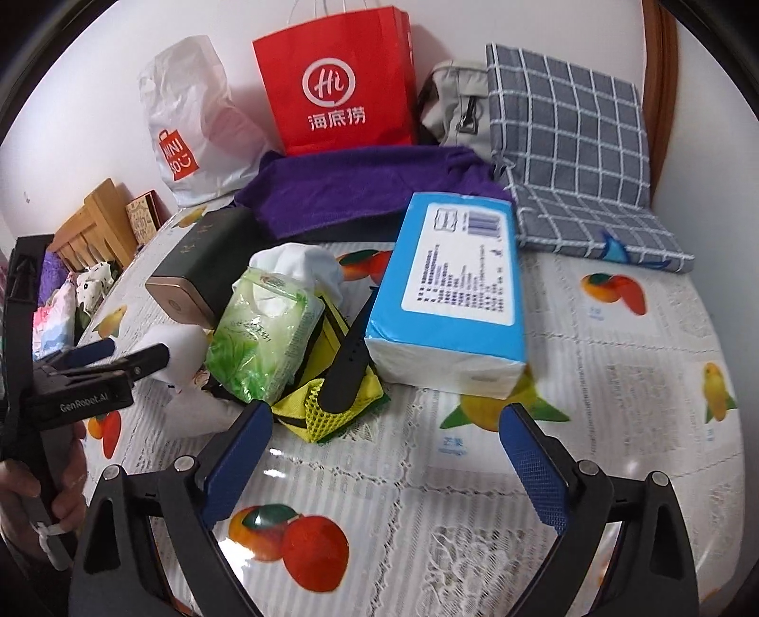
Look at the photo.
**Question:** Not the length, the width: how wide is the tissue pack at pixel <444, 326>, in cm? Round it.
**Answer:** 9 centimeters wide.

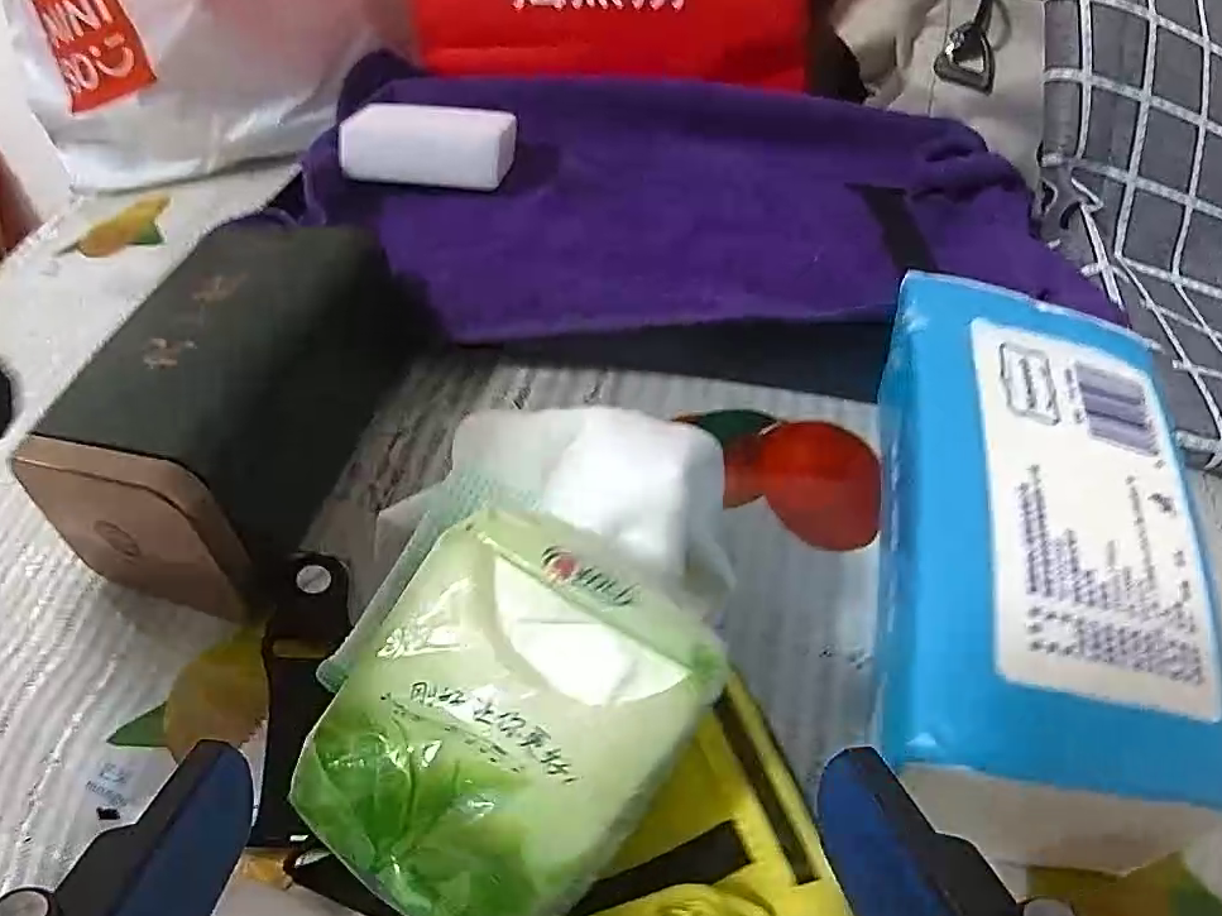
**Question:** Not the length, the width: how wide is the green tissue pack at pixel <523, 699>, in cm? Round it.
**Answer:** 6 centimeters wide.

